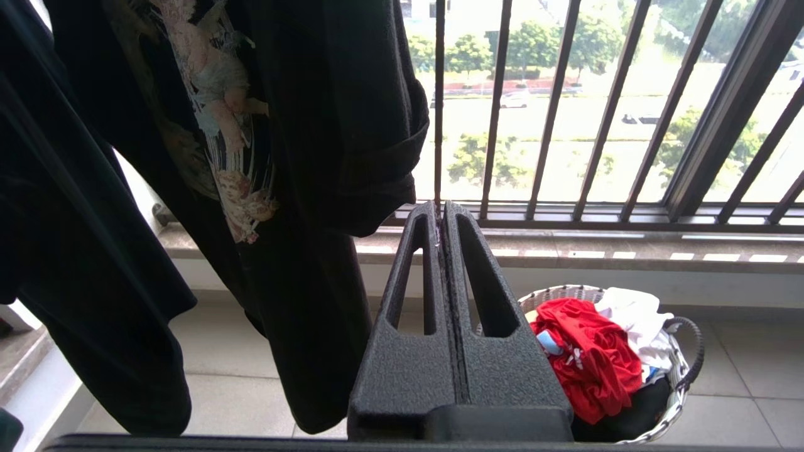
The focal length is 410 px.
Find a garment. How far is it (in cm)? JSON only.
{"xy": [598, 368], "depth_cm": 68.4}
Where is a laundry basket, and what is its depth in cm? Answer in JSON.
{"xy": [682, 374], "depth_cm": 75.3}
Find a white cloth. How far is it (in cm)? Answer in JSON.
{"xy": [626, 306], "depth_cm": 84.8}
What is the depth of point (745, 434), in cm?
98.0
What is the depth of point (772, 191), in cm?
104.5
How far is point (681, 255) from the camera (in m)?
1.047
